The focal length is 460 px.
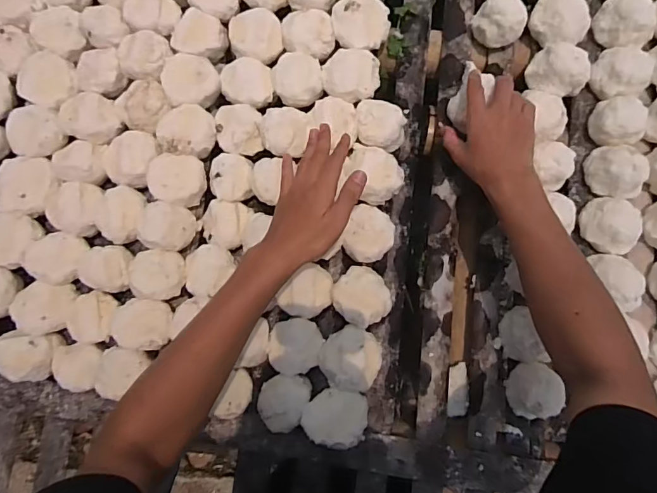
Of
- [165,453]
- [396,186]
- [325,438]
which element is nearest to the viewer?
[165,453]

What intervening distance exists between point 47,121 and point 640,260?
0.811m

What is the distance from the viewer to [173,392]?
1.406 ft

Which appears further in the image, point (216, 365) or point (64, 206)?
point (64, 206)

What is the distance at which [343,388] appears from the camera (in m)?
0.548

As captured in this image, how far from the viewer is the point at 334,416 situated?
1.776 ft

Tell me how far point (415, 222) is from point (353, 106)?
0.178m

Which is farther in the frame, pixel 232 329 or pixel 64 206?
pixel 64 206

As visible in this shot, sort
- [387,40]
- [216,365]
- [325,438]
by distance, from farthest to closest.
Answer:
[387,40]
[325,438]
[216,365]

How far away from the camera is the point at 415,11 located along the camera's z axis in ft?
2.217

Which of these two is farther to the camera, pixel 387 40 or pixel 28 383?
pixel 387 40

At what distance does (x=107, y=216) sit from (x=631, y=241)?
66.7 cm

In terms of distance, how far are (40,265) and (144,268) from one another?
0.138 m

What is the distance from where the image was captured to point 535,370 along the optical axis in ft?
1.815

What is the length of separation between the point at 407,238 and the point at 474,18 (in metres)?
0.331

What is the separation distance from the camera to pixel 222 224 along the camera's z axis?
2.029 feet

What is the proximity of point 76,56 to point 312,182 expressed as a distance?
1.332 ft

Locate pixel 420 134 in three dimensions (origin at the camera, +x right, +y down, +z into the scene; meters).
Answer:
(0.134, -0.161, 0.665)

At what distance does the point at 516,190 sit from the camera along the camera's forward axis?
1.693ft

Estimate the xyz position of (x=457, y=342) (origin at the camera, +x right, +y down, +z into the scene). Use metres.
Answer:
(0.175, 0.131, 0.626)

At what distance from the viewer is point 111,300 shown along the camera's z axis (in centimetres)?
59.8

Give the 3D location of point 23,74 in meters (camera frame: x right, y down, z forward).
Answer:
(-0.419, -0.236, 0.632)

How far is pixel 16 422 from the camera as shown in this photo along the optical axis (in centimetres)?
59.7
